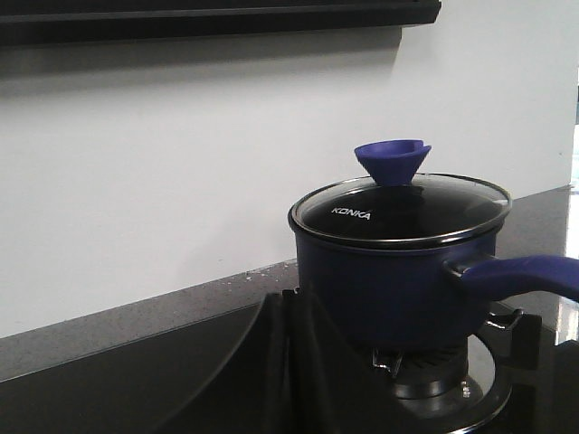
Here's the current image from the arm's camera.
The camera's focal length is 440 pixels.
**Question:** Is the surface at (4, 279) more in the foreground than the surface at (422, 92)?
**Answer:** yes

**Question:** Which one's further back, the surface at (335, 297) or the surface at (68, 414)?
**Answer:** the surface at (68, 414)

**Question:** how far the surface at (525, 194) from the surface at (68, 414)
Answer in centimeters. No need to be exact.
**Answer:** approximately 77 centimetres

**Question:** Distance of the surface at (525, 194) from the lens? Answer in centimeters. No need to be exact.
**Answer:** approximately 81 centimetres

